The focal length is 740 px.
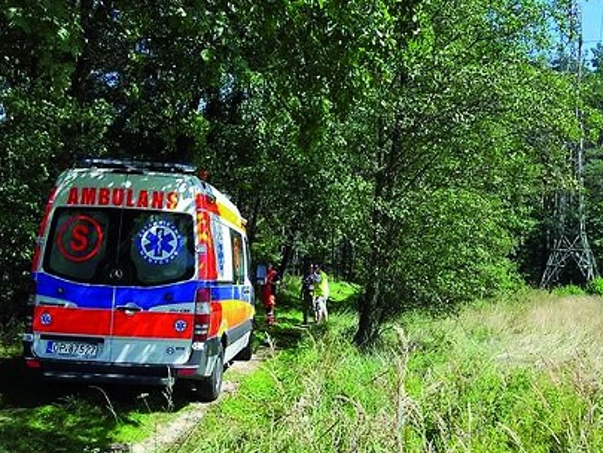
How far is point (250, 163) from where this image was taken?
663 inches

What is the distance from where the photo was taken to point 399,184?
14.5 meters

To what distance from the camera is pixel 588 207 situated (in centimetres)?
5082

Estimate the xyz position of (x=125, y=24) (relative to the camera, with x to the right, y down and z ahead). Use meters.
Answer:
(-2.89, -3.32, 12.13)

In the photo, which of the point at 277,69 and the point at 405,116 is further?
the point at 405,116

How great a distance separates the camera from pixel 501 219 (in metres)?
15.6

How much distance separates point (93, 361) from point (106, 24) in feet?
25.7

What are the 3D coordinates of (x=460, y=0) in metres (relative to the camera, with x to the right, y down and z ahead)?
(2.95, -4.17, 13.48)

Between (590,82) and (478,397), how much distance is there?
11.5 metres

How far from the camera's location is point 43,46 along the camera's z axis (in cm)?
642

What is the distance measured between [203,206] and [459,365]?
382cm

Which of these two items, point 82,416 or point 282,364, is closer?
point 82,416

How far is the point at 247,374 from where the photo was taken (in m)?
11.4

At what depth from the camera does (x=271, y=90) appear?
10371 millimetres

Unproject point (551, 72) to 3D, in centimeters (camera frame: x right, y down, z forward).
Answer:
(499, -307, 1452)

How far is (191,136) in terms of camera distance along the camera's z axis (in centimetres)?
1570

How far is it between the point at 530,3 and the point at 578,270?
37.8 metres

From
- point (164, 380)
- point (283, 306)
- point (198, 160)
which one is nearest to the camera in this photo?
point (164, 380)

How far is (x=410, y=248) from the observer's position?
13996mm

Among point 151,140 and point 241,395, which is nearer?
point 241,395

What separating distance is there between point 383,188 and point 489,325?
20.2ft

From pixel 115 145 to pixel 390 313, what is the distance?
22.2 feet

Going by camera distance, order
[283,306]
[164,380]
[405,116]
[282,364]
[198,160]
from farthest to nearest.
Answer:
1. [283,306]
2. [198,160]
3. [405,116]
4. [282,364]
5. [164,380]
